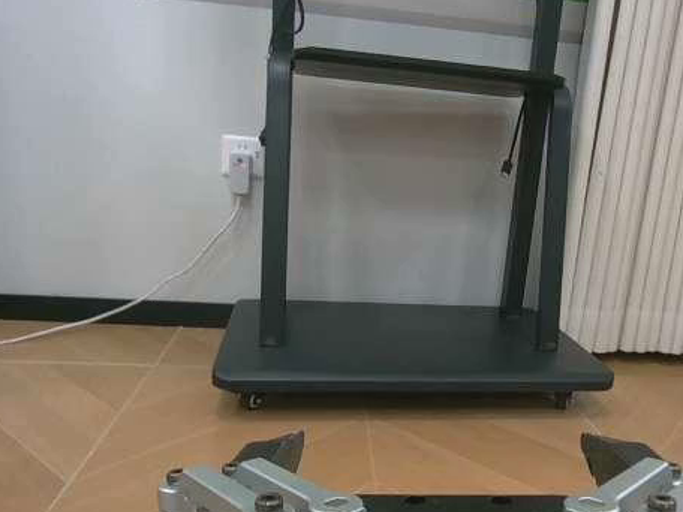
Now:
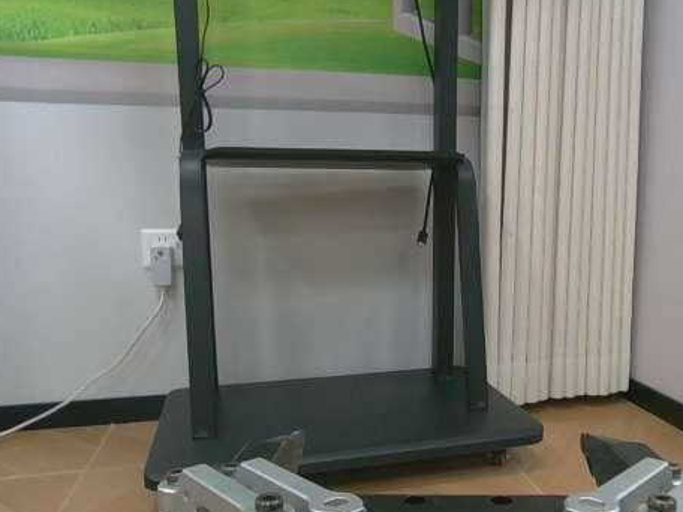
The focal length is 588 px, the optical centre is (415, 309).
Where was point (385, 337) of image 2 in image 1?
[455, 270]
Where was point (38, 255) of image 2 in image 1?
[122, 151]
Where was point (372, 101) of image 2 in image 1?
[468, 18]
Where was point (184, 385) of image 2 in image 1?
[255, 296]
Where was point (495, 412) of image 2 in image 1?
[563, 355]
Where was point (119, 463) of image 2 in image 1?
[187, 362]
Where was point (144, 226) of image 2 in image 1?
[226, 132]
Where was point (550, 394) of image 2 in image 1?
[620, 347]
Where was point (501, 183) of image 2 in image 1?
[597, 117]
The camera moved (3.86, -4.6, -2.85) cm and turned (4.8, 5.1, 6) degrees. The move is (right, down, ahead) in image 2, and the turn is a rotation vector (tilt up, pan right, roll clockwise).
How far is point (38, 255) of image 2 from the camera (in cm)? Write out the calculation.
In image 1: (122, 151)
Lens distortion: small
Corrected for the turn = (122, 151) rotated by (-4.8, -5.1, -6) degrees = (46, 231)
Shift in y = 231 − 255 = -24 px
Pixels from centre = 231 − 309 = -78 px
Depth = (focal length × move down − pixels from centre × move ahead) / shift = (588 × (-4.6) − (-78) × (-2.85)) / (-24) = (-2704.8 − 222.3) / (-24) = -2927.1 / (-24) = 122.0 cm
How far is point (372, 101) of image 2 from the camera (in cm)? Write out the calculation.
In image 1: (468, 18)
Lens distortion: small
Corrected for the turn = (468, 18) rotated by (-4.8, -5.1, -6) degrees = (388, 76)
Shift in y = 76 − 101 = -25 px
Pixels from centre = 76 − 309 = -233 px
Depth = (focal length × move down − pixels from centre × move ahead) / shift = (588 × (-4.6) − (-233) × (-2.85)) / (-25) = (-2704.8 − 664.05) / (-25) = -3368.85 / (-25) = 134.8 cm
